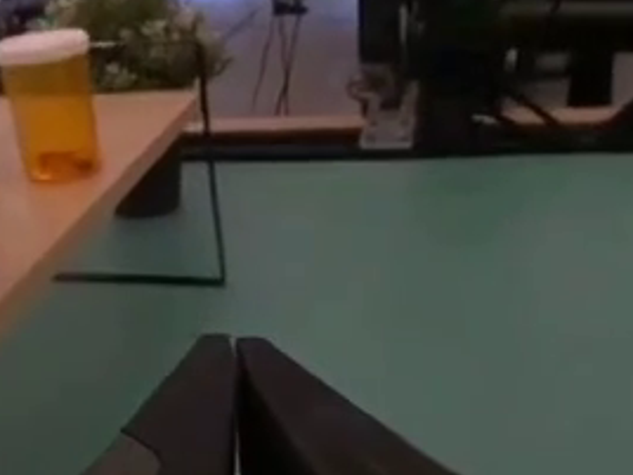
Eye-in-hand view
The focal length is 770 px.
**Question:** Find which of the spot at pixel column 376, row 216 and the spot at pixel column 64, row 447 lies farther from the camera.
**Answer:** spot at pixel column 376, row 216

**Question:** which of the spot at pixel column 268, row 462 and the spot at pixel column 183, row 74 does the camera see from farther away
**Answer:** spot at pixel column 183, row 74

**Question:** Which is the more faraway one, the spot at pixel column 194, row 76 or the spot at pixel column 90, row 209?
**Answer:** spot at pixel column 194, row 76

**Question:** Tell me the distance from the camera to the spot at pixel column 551, row 41. I need it in centimeters. Digits only.
**Answer:** 111.3

